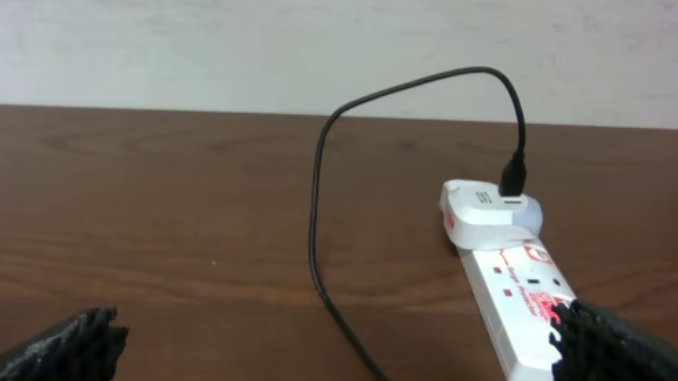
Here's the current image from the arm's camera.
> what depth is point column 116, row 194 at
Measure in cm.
Looks like 42.9 cm.
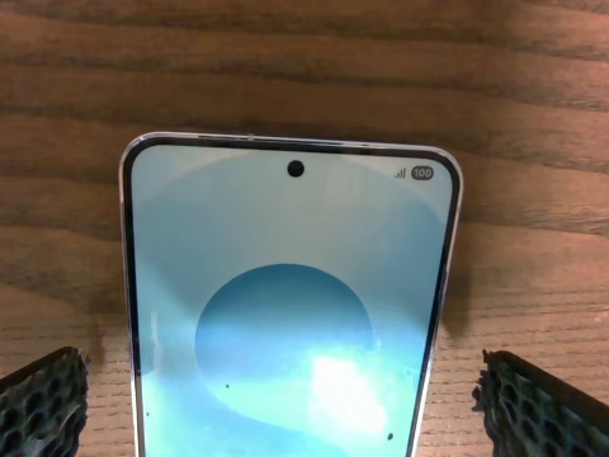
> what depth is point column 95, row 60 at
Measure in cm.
Looks like 8.1 cm.
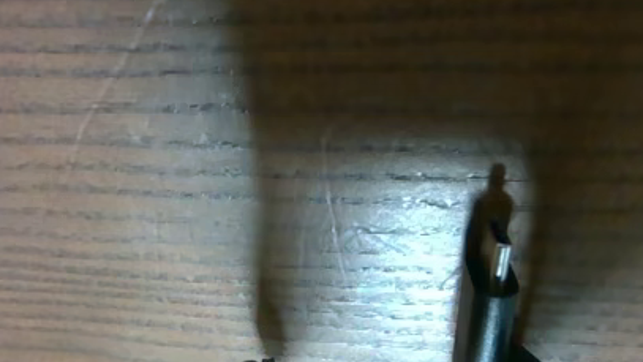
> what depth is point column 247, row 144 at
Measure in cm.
Looks like 7.4 cm.
